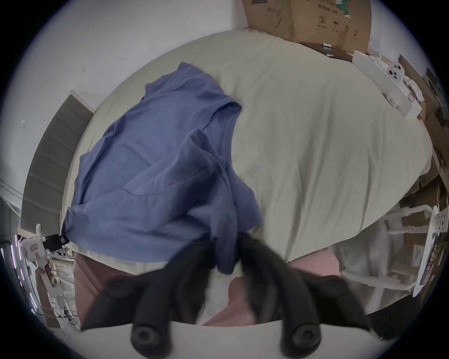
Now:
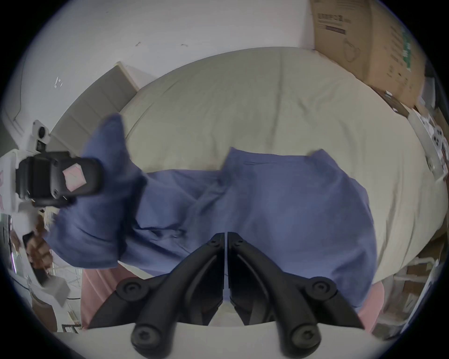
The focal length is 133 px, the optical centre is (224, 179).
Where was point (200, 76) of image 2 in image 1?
[135, 85]
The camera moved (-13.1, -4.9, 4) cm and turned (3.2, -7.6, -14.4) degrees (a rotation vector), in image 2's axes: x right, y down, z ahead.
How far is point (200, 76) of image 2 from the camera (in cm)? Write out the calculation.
In image 1: (135, 85)
Lens distortion: too large to triangulate
Depth by eye ≈ 45.3 cm
